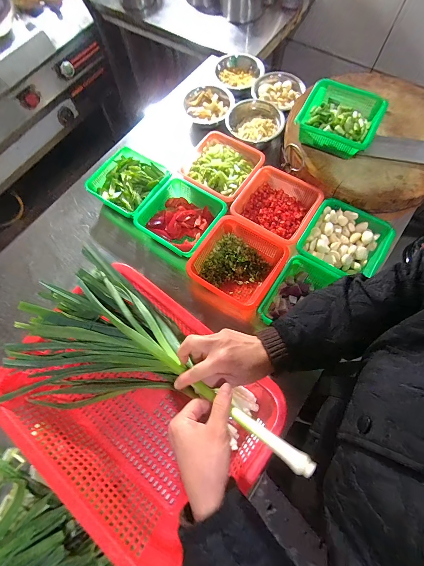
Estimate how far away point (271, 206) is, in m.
0.619
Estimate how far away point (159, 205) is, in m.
0.615
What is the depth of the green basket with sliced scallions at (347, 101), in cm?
62.8
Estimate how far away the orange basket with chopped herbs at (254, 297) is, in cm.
60.6
